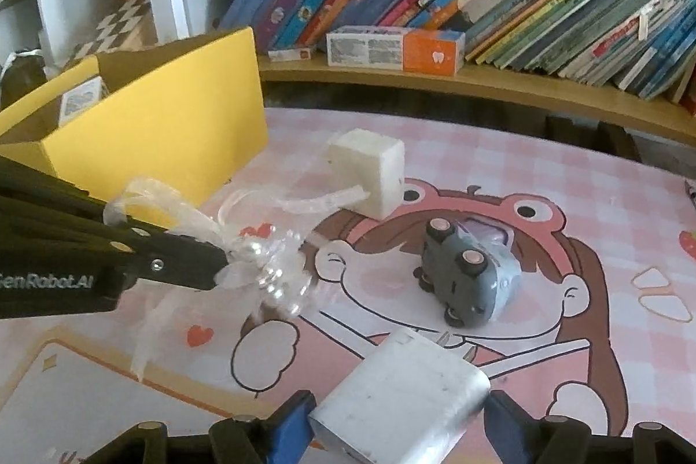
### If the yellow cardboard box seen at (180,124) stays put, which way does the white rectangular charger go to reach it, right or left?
left

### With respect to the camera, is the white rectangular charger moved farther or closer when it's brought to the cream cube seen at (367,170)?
farther

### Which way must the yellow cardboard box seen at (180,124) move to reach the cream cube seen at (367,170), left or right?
right

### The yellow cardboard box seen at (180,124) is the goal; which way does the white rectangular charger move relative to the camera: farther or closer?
farther

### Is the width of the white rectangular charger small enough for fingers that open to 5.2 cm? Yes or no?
yes

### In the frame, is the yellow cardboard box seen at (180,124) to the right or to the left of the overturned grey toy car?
left

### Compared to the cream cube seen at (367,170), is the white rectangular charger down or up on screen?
down

